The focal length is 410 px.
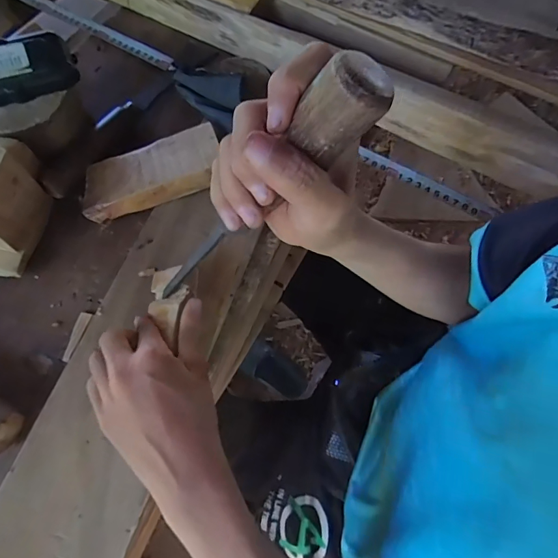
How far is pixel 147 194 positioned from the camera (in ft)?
1.197

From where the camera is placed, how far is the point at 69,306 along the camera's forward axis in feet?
1.186

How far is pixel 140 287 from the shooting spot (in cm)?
35.4

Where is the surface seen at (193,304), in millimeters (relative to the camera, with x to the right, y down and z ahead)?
(-66, 18, 312)

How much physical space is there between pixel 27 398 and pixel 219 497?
188 mm

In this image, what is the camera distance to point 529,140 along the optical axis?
40.0 cm

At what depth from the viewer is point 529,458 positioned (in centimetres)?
21.8

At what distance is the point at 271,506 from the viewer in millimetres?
453

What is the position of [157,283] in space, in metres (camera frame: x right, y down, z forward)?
(-0.104, 0.003, 0.344)

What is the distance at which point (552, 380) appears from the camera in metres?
0.225

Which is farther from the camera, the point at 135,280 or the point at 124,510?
the point at 135,280

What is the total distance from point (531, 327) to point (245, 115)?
0.655 ft

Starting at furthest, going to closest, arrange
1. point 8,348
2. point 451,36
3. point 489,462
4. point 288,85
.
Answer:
point 451,36 → point 8,348 → point 489,462 → point 288,85

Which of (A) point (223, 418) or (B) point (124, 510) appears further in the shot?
(A) point (223, 418)

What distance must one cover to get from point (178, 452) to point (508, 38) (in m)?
0.486

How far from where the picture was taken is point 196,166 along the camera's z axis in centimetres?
36.6

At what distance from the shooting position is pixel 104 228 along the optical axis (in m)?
0.389

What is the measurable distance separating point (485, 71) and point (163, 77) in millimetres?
352

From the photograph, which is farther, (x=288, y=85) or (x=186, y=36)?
(x=186, y=36)

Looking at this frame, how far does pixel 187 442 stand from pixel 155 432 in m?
0.020

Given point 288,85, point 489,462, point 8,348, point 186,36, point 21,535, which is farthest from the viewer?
point 186,36

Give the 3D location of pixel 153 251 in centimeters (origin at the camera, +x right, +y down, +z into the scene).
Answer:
(-11.5, -2.6, 36.8)

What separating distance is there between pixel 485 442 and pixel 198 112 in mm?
364
